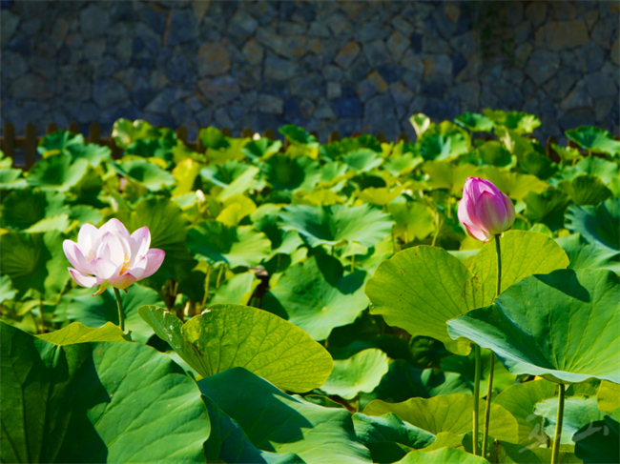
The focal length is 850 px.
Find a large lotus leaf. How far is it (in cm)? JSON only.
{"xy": [244, 344], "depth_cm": 164.1}
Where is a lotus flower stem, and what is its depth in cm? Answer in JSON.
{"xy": [493, 355], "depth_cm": 174.4}
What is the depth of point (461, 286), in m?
1.797
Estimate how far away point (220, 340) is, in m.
1.628
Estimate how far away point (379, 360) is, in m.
2.061
